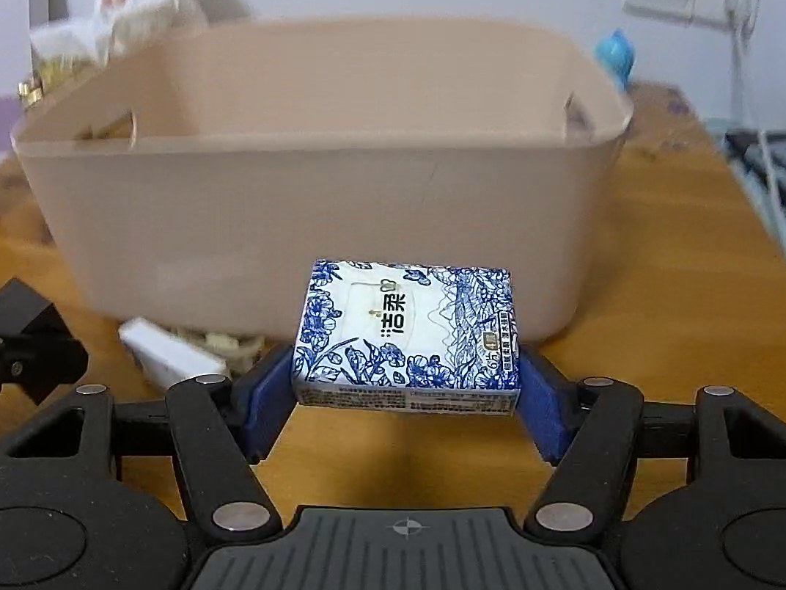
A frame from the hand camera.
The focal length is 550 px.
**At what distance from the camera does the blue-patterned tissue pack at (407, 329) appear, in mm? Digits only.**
136

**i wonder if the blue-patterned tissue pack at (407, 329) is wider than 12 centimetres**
No

